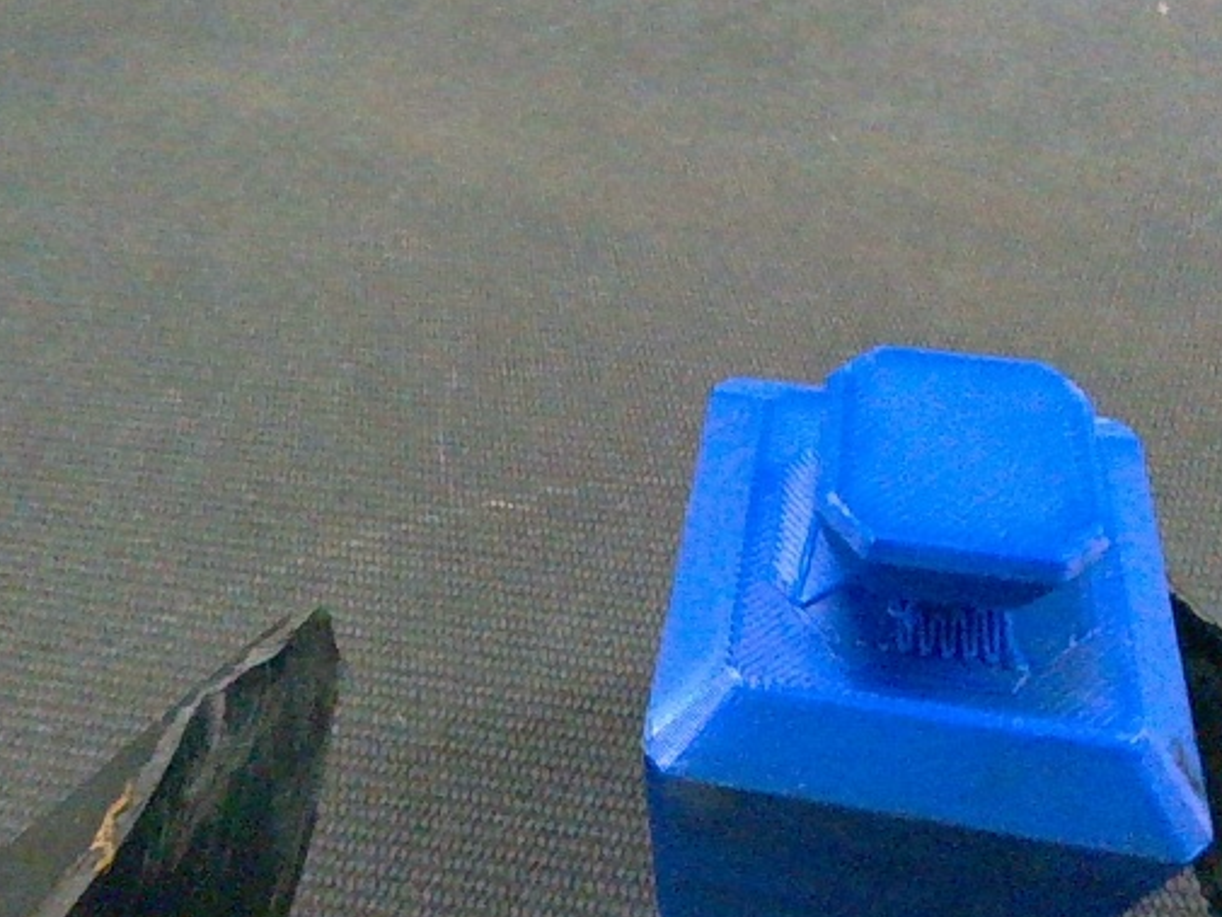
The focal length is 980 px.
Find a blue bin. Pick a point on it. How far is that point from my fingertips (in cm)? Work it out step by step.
Where the fingertips would meet: pixel (733, 648), depth ~ 10.0 cm
Blue bin: pixel (920, 746), depth ~ 7.3 cm
Ahead = object depth - fingertip depth = 7.3 - 10.0 = -2.7 cm
Right of the fingertips ~ 1.2 cm
Down from the fingertips ~ 0.1 cm
Total distance = sqrt(ahead**2 + right**2 + down**2) = sqrt((-2.7)**2 + 1.2**2 + 0.1**2) = 3.0 cm
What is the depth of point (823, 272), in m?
0.23
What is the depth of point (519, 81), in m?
0.29
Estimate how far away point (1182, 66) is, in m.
0.29
